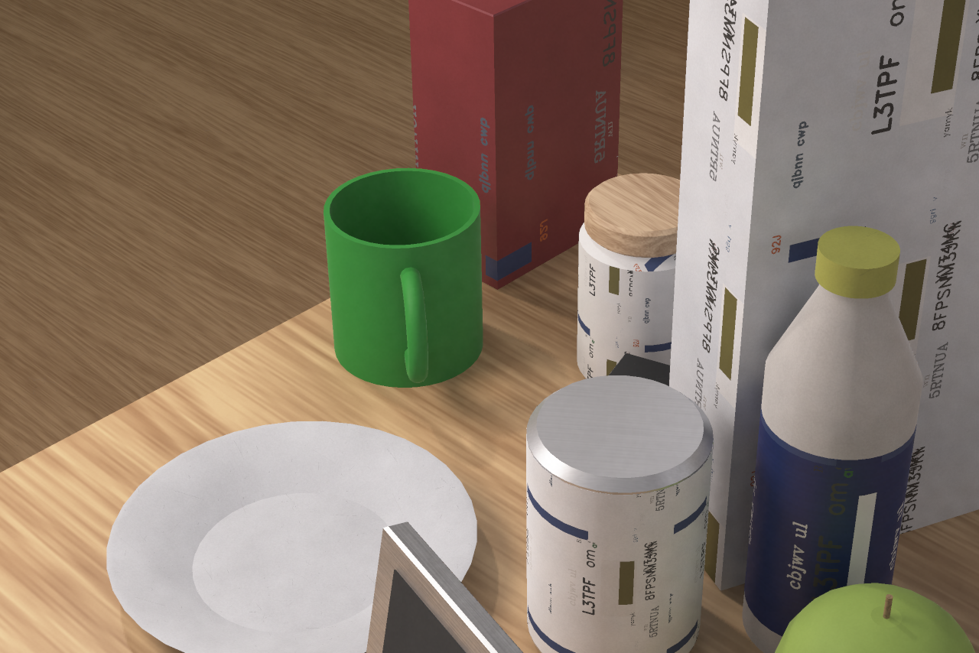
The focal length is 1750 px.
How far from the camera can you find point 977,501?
80.9cm

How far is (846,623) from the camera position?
0.653m

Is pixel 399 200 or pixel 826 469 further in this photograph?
pixel 399 200

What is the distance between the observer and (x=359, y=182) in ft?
2.975

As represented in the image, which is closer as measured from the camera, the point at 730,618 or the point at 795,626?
the point at 795,626

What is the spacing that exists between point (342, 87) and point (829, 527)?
234.2cm

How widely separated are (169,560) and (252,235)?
180.6 centimetres

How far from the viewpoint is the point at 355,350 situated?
0.897m

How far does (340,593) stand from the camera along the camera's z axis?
768 mm

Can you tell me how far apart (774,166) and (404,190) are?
0.307 metres

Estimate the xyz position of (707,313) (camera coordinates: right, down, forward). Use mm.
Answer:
(89, -5, 717)

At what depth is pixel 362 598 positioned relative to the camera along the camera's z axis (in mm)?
765

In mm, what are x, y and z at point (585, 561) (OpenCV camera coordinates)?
(38, 92, 688)

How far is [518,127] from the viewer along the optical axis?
927 mm

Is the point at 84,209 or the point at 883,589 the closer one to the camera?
the point at 883,589

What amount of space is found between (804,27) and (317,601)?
0.326 m

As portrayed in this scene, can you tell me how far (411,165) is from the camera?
272.4cm
